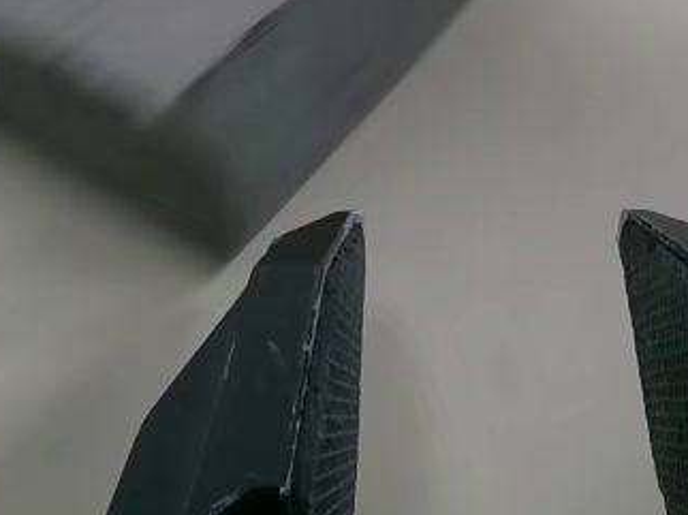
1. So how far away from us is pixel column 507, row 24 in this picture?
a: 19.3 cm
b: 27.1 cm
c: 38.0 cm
a: 19.3 cm
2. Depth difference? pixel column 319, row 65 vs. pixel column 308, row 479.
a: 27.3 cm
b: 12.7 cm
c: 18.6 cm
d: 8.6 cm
d: 8.6 cm
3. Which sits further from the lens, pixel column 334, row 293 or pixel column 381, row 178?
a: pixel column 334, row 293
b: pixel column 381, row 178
b: pixel column 381, row 178
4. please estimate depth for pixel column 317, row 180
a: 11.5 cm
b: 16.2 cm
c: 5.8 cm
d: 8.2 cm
b: 16.2 cm
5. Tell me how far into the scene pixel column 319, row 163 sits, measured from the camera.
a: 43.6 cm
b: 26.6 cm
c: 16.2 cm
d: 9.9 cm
c: 16.2 cm
